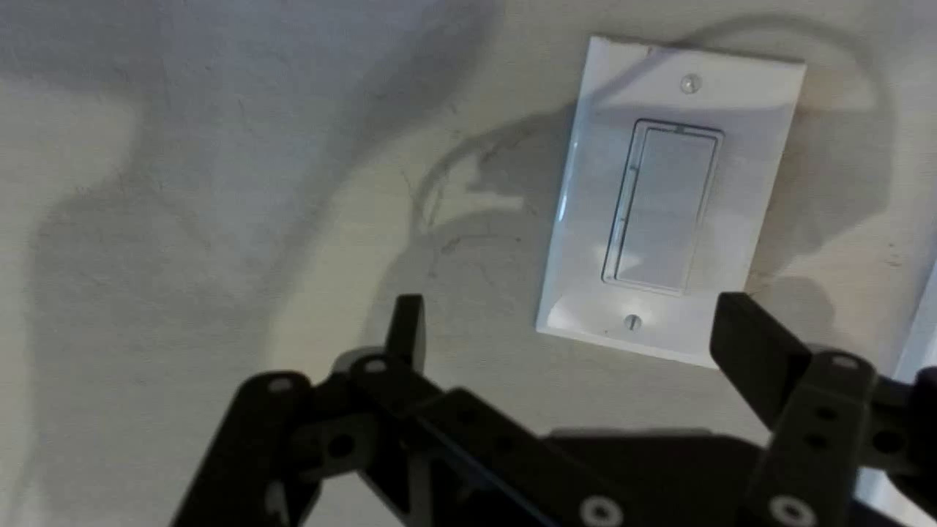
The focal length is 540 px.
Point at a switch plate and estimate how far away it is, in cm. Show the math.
Location: (678, 107)
Endpoints: (639, 352), (698, 50)
Span in pixels = √((698 - 639)² + (352 - 50)²) = 308 px
Physical span ≈ 12.1 cm
Depth = focal length · physical span / span in pixels = 540 · 12.1 / 308 = 21.2 cm
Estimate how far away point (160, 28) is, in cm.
23.5
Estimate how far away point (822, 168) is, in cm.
20.5
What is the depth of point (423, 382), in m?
0.11
